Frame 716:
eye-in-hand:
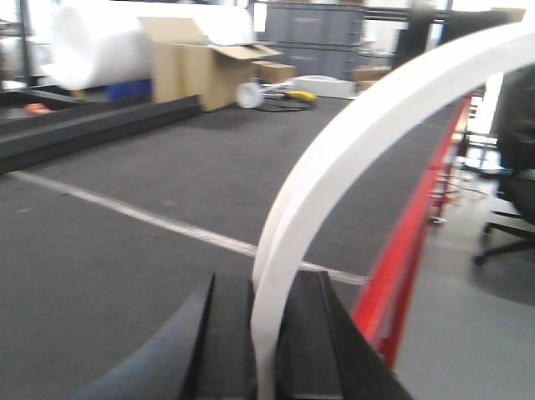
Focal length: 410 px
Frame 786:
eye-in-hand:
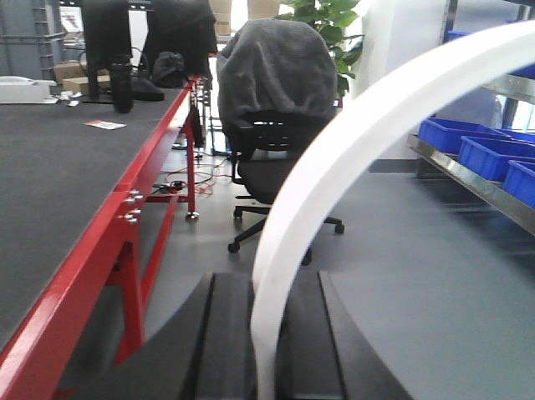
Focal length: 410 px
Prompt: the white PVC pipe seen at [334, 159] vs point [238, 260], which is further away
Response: Point [238, 260].

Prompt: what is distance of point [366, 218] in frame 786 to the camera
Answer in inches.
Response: Roughly 96.8 inches.

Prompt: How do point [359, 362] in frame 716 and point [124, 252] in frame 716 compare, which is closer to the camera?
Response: Point [359, 362] in frame 716.

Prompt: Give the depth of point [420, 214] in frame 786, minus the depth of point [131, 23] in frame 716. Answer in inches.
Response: 29.1 inches.

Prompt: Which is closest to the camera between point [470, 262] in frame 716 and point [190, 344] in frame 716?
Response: Point [190, 344] in frame 716.

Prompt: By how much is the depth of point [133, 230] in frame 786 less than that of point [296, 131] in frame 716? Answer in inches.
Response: 20.5 inches.

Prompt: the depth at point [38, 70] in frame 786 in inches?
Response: Roughly 81.0 inches.

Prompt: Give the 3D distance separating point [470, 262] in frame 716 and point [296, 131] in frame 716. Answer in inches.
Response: Roughly 49.0 inches.

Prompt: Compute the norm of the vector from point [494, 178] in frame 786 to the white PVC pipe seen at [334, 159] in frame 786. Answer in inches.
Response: Roughly 92.2 inches.

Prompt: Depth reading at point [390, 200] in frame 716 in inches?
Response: Roughly 38.0 inches.

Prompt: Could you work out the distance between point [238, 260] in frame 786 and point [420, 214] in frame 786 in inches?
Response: Roughly 48.2 inches.

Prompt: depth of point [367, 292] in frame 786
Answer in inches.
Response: Roughly 72.2 inches.

